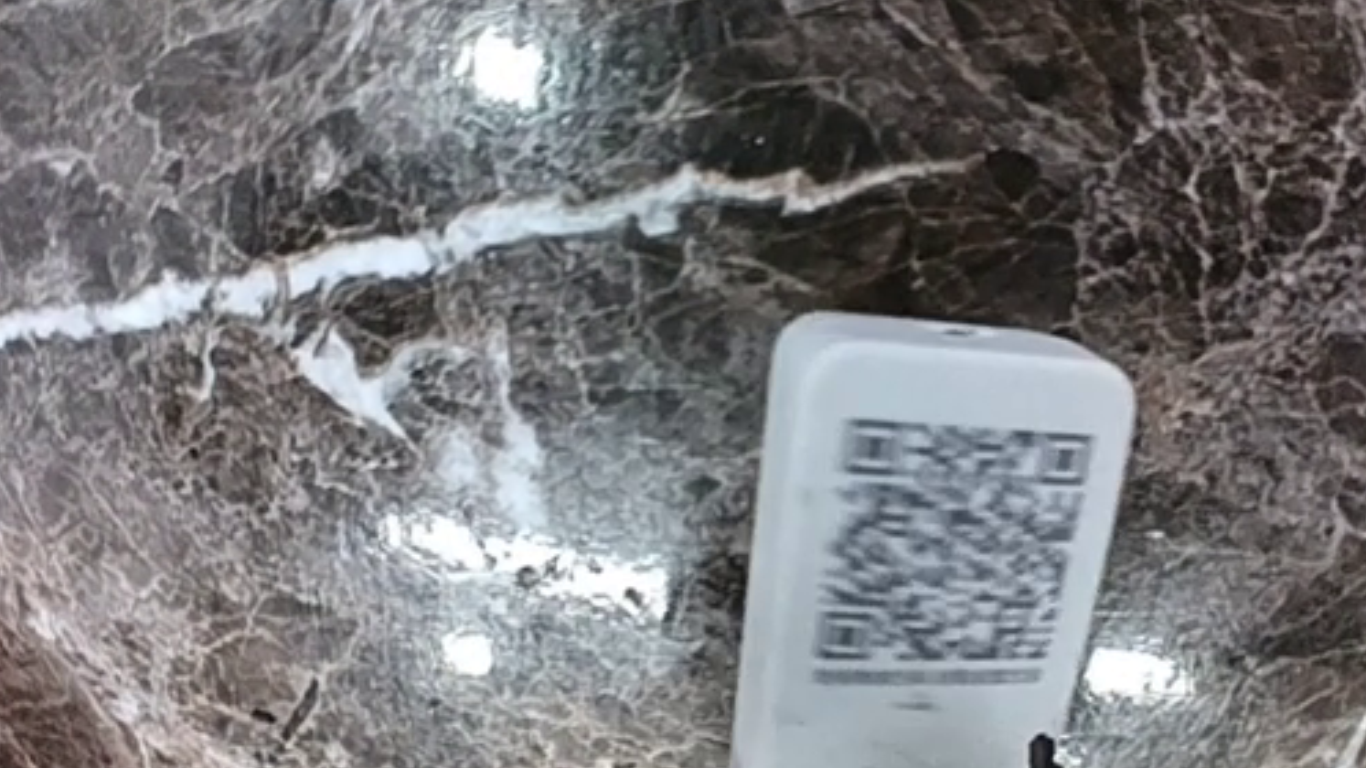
Query: Which way should the wrist camera pan, right or left, to bring the white remote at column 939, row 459 to the middle of the image?
Result: Right.
Query: Moving the white remote away from the photo's centre by pushing: which side is the pusher on, left or right?
Result: Left.
